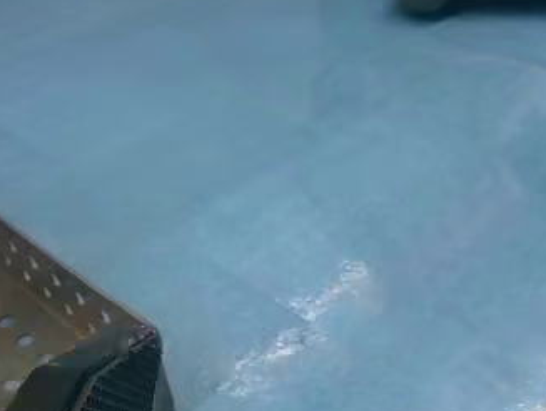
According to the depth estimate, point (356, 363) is 9 inches from the camera.
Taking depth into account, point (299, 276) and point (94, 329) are 3 inches apart.
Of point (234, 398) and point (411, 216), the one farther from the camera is point (411, 216).
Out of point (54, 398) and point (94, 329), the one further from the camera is point (94, 329).
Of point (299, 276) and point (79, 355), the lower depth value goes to point (79, 355).
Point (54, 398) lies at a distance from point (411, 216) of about 9 inches.
